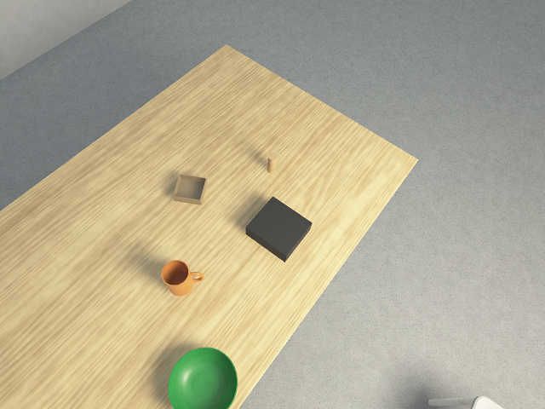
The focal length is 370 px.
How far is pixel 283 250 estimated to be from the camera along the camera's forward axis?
1.131 metres

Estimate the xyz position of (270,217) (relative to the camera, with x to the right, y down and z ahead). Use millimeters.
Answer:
(-7, 42, 1183)

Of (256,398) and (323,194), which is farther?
(256,398)

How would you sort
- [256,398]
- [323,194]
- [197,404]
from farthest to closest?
1. [256,398]
2. [323,194]
3. [197,404]

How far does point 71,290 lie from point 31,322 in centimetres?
12.5

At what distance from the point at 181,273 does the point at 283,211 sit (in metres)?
0.372

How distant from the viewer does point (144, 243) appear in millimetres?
1174

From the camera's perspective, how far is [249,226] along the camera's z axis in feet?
3.818

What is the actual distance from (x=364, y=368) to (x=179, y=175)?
1.402 meters

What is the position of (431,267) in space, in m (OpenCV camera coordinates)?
(0.952, 0.380, 2.215)

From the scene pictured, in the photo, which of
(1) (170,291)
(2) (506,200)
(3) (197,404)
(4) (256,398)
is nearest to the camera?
(3) (197,404)

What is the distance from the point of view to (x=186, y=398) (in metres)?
0.965

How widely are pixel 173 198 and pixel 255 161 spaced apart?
1.067 ft

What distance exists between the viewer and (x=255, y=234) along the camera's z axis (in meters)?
1.155

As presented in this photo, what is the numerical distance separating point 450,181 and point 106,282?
2270 mm

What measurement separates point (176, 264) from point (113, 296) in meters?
0.213

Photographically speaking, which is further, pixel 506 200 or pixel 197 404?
pixel 506 200

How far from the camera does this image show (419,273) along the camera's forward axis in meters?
2.191

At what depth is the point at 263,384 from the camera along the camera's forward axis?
185.3 cm

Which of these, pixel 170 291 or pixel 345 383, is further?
pixel 345 383

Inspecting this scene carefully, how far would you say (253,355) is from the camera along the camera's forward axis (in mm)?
1034

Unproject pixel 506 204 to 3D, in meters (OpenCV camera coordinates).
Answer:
(1.563, -0.003, 2.471)

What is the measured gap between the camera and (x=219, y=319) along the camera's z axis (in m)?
1.076
